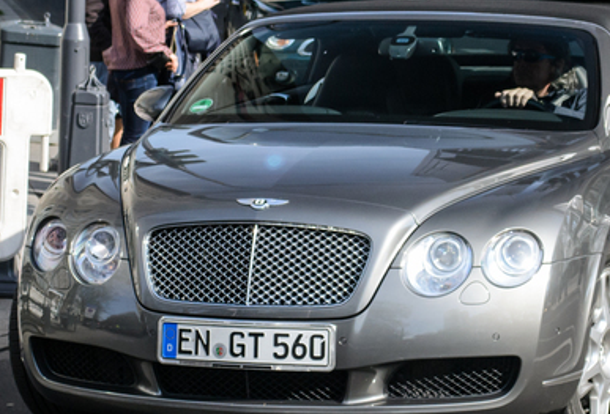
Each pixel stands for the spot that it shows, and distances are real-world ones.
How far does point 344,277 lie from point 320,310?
12 cm

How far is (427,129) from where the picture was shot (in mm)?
5509

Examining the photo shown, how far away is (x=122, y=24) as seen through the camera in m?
9.39

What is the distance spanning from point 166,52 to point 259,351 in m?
5.07

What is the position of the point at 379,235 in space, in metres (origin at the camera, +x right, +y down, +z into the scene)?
(0.21, 0.08, 4.56)

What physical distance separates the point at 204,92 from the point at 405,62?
0.78 m

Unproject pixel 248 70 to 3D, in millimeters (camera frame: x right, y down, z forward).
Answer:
(-216, -522, 6134)

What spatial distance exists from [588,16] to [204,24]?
4.74 m

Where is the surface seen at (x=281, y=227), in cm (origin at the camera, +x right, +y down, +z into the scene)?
(-7, 6, 464)

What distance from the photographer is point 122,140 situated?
10227 mm

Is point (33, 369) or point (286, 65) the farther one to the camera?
point (286, 65)

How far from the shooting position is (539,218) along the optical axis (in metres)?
4.67

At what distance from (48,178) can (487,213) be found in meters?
6.48

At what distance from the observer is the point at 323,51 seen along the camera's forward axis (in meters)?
6.05

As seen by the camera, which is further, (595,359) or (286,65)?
(286,65)

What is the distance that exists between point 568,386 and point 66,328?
4.90ft

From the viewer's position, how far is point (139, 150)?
18.0 feet

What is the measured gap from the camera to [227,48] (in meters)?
6.35

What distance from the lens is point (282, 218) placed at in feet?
15.2

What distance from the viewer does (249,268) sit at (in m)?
4.60
